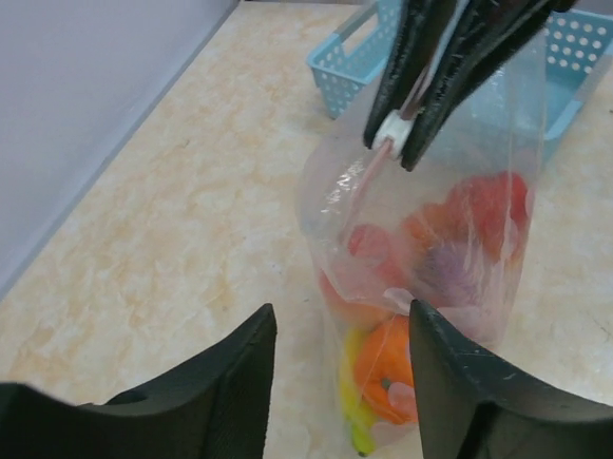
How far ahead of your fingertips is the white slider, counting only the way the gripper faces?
4.7cm
